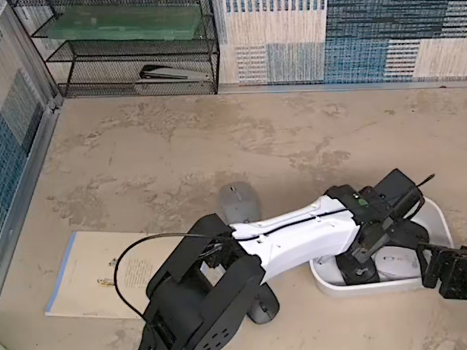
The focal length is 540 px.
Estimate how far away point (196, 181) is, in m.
1.075
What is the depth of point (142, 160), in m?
1.115
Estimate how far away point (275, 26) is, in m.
1.148
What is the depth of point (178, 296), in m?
0.560
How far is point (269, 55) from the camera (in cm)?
119.9
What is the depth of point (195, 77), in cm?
110.8
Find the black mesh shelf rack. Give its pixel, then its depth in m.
(117, 15), 1.090 m
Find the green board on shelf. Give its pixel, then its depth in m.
(122, 23), 0.986 m
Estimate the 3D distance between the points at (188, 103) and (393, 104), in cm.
45.9
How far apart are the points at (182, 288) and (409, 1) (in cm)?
78.9
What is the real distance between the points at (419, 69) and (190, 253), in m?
0.841
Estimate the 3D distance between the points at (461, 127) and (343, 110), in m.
0.256
